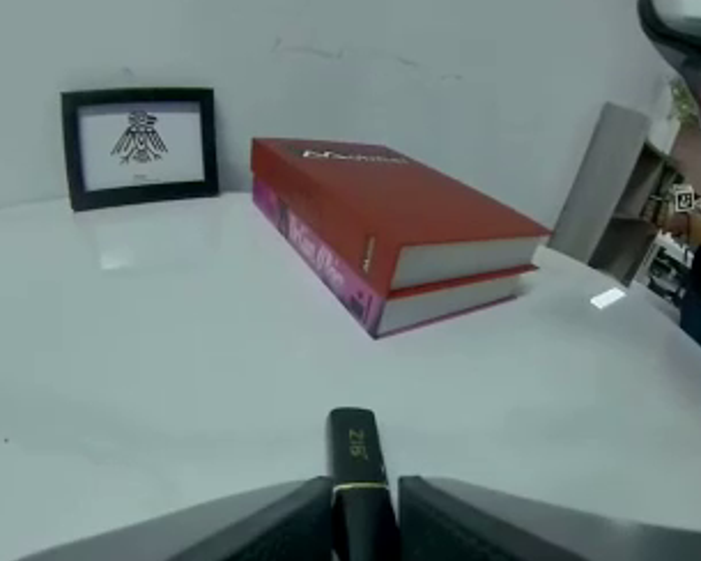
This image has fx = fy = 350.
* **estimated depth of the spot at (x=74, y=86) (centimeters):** 26.5
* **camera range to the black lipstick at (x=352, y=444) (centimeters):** 12.8
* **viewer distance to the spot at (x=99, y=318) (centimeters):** 17.7
